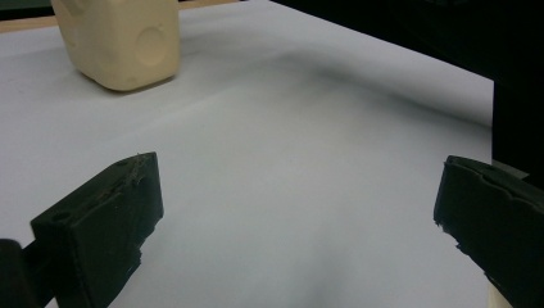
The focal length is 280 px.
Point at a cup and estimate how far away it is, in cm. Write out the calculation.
Pixel: (123, 42)
Opposite edges: (66, 45), (178, 45)
Apparent size = 178 − 66 = 112 px
Real size ≈ 9.8 cm
Depth = focal length × real size ÷ apparent size = 280 × 9.8 ÷ 112 = 24.5 cm
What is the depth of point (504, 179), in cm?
7.0
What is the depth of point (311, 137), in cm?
25.6
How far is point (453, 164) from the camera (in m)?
0.077
